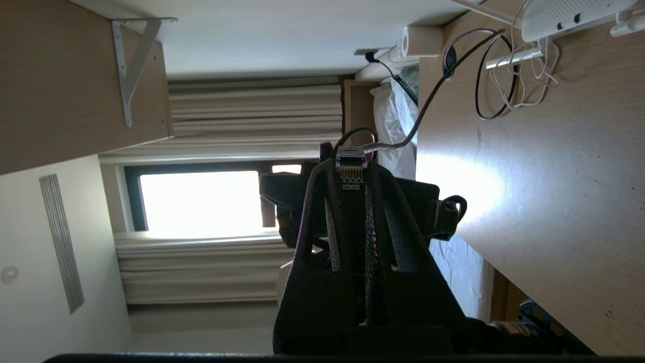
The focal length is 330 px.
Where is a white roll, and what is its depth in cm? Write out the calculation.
Position in the image: (422, 41)
Opposite edges: (421, 26), (421, 56)
Span in pixels = 56 − 26 = 30 px
Physical span ≈ 7.9 cm
Distance from the camera = focal length × physical span / span in pixels = 330 × 7.9 / 30 = 86.9 cm
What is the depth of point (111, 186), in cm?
262.9
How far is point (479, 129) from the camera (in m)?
0.72
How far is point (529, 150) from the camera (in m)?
0.55
